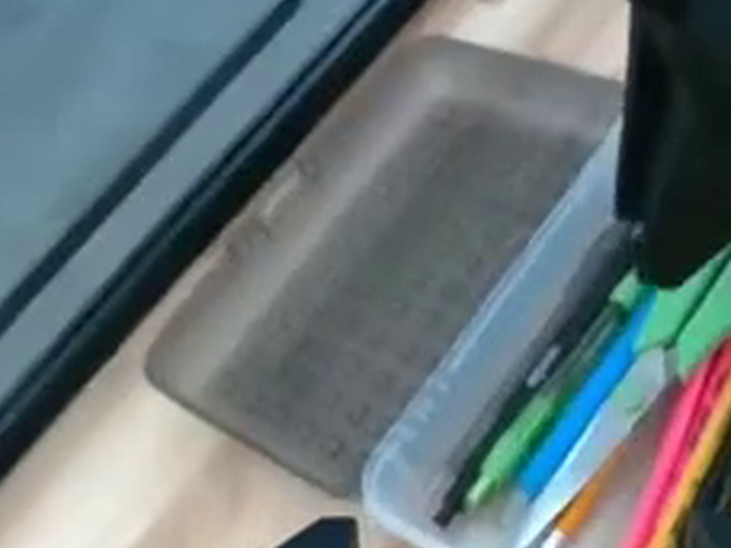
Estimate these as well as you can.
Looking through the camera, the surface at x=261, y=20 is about 237.8 centimeters away.
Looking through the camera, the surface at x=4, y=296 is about 214.9 centimeters away.
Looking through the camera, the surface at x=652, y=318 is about 37.6 centimeters away.
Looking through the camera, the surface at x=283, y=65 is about 222.7 centimeters away.
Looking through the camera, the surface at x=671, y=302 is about 37.7 centimeters away.
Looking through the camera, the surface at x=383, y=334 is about 45.1 centimeters away.
